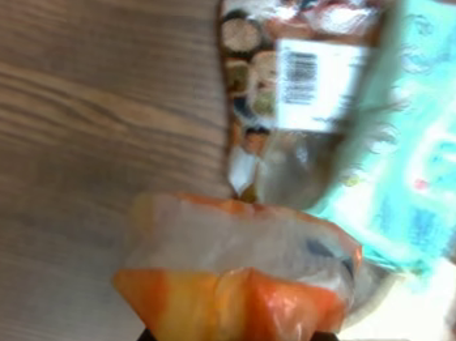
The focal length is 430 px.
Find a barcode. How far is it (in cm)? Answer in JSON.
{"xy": [302, 62], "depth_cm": 18.7}
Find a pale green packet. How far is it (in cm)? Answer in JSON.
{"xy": [444, 89], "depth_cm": 17.4}
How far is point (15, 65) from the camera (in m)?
0.203
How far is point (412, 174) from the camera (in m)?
0.177
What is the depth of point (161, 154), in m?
0.218
